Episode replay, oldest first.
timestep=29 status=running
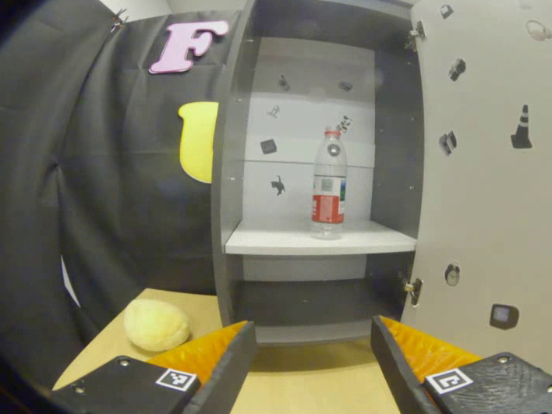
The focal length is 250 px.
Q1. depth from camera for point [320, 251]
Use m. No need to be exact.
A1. 0.40 m

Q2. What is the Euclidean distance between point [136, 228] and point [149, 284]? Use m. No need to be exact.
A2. 0.24 m

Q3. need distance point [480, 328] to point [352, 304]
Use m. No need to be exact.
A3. 0.34 m

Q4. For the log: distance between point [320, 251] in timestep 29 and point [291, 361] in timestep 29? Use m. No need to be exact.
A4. 0.36 m

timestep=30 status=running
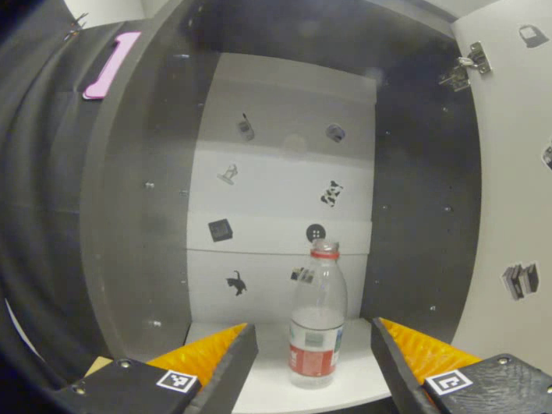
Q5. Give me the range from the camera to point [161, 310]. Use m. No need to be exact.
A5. 0.25 m

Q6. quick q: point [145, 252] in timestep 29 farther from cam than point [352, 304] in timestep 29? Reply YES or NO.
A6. YES

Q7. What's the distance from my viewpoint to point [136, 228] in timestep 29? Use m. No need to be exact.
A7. 0.78 m

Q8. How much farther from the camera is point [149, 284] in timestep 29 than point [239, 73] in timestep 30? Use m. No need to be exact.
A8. 0.36 m

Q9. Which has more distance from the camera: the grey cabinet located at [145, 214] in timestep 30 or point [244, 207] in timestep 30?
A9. point [244, 207] in timestep 30

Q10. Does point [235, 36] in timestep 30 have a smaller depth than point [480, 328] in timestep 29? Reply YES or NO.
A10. NO

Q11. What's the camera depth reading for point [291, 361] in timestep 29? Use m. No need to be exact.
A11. 0.50 m

